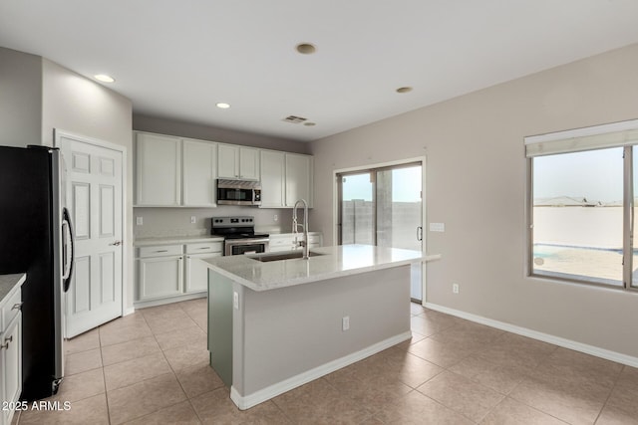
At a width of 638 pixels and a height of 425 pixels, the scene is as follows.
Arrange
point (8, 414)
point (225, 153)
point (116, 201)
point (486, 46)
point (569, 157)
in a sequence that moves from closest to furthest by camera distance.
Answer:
point (8, 414), point (486, 46), point (569, 157), point (116, 201), point (225, 153)

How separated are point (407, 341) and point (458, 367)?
1.90 feet

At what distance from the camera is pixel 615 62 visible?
2.67m

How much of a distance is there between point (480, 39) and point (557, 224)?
6.71 ft

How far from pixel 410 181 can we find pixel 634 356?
2.89m

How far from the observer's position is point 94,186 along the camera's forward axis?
11.1ft

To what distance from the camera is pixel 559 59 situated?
2.85 meters

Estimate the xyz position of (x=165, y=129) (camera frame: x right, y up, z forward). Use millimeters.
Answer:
(-2419, 1308, 4773)

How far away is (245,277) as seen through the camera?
1.92 metres

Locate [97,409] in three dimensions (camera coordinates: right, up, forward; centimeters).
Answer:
(-150, -134, 204)

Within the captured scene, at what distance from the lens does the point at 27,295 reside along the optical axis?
2.04m

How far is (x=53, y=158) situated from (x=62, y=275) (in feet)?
2.74

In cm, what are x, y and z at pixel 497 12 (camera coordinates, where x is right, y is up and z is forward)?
(127, 143, 215)

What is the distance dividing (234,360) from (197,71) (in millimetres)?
2742

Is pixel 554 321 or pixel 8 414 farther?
pixel 554 321

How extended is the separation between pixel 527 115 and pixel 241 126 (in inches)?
161

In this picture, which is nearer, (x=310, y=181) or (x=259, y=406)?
(x=259, y=406)

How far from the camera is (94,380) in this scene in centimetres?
239

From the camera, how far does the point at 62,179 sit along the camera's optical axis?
2258mm

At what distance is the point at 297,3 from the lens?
2.07 meters

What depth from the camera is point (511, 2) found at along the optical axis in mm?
2053

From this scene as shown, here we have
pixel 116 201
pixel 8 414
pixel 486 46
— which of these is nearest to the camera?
pixel 8 414

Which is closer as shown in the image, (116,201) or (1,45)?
(1,45)
